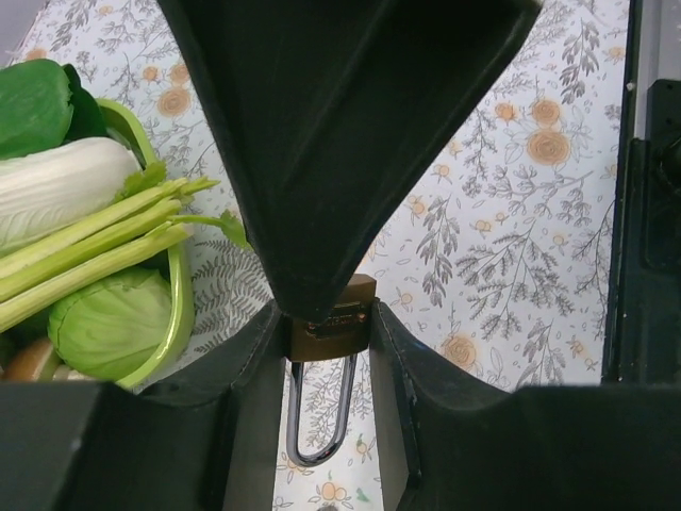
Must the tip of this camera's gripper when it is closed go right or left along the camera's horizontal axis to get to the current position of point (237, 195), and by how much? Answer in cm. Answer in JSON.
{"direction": "left", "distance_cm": 1.8}

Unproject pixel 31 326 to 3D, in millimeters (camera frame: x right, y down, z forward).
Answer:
(-242, 54, 332)

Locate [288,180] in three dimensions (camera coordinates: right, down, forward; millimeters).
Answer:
(-9, -16, 85)

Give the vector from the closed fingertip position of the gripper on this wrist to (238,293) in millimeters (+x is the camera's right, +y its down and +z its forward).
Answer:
(-87, 14, 246)

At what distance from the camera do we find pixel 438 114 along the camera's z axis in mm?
81

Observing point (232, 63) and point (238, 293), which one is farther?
point (238, 293)

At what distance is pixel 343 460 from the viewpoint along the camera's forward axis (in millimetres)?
339

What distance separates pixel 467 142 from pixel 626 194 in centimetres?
15.2

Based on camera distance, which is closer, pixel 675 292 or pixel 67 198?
pixel 67 198

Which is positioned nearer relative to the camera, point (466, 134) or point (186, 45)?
point (186, 45)

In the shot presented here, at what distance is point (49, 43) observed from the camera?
20.67 inches

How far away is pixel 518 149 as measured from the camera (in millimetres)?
408

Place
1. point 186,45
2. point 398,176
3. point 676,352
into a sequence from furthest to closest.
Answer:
point 676,352 → point 398,176 → point 186,45

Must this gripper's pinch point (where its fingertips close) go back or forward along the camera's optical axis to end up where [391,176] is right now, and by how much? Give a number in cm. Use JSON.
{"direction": "back", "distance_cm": 6.1}

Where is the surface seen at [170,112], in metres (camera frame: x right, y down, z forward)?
(-0.182, -0.166, 0.469)

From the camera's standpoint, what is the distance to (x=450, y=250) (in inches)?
15.16

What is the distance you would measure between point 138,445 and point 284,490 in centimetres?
4.8

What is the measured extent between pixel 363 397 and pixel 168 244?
0.277 m

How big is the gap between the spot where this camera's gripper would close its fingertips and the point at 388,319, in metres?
0.032

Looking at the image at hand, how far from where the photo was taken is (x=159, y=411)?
33mm

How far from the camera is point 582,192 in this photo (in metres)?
0.388

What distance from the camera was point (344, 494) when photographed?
333mm

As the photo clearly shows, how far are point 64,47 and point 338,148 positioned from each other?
23.78 inches

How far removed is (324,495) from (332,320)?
267 mm

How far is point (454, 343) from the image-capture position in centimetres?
36.0

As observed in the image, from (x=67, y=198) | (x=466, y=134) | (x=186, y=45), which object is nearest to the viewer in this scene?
(x=186, y=45)

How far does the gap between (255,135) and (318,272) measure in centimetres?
3.3
